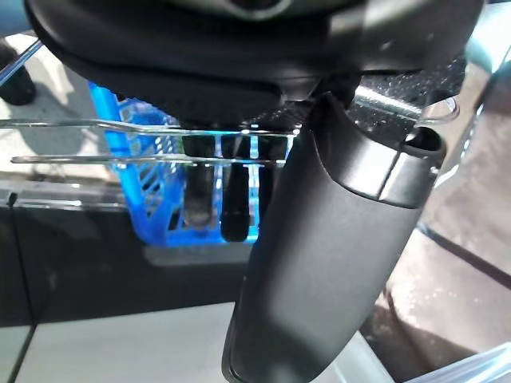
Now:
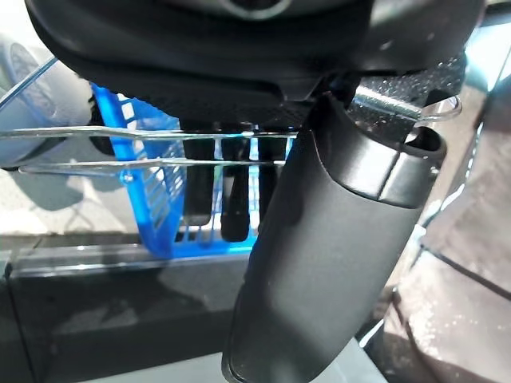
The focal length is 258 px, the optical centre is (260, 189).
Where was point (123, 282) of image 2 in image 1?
[124, 223]
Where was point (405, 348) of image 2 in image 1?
[385, 317]
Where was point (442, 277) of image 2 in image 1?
[427, 253]
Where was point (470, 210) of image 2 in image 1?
[461, 189]
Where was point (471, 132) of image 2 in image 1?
[471, 112]
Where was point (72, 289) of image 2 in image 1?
[74, 224]
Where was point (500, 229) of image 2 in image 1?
[487, 206]
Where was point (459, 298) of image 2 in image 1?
[441, 272]
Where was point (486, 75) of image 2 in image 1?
[492, 55]
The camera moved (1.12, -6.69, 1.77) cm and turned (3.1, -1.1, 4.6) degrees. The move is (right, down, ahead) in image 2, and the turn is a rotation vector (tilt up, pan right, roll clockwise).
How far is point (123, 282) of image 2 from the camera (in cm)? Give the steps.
Same point in image 1: (124, 223)
Lens distortion: small
Without the rotation = (124, 223) rotated by (-3.1, 1.1, -4.6) degrees = (133, 248)
Disparity in y = 248 − 282 = -34 px
Pixels from centre = 248 − 189 = 59 px
Depth = (focal length × move down − pixels from centre × move ahead) ÷ disparity = (258 × (-6.69) − 59 × 1.77) ÷ (-34) = (-1726.02 − 104.43) ÷ (-34) = -1830.45 ÷ (-34) = 53.8 cm
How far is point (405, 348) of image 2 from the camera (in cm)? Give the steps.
Same point in image 1: (385, 317)
Lens distortion: small
Without the rotation = (385, 317) rotated by (-3.1, 1.1, -4.6) degrees = (406, 325)
Disparity in y = 325 − 348 = -23 px
Pixels from centre = 325 − 189 = 136 px
Depth = (focal length × move down − pixels from centre × move ahead) ÷ disparity = (258 × (-6.69) − 136 × 1.77) ÷ (-23) = (-1726.02 − 240.72) ÷ (-23) = -1966.74 ÷ (-23) = 85.5 cm
